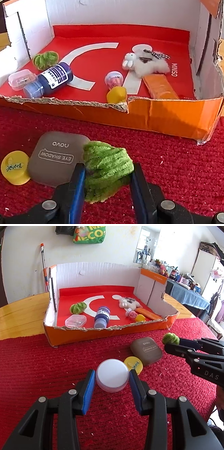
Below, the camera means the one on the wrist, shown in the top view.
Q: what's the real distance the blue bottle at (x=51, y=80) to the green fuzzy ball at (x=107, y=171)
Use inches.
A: About 5.1 inches.
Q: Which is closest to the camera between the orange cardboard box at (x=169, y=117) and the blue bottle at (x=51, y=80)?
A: Looks like the orange cardboard box.
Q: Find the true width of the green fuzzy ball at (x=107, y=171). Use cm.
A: 2.8 centimeters or so.
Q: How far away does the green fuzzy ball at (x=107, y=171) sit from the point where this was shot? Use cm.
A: Estimated at 10.5 centimeters.
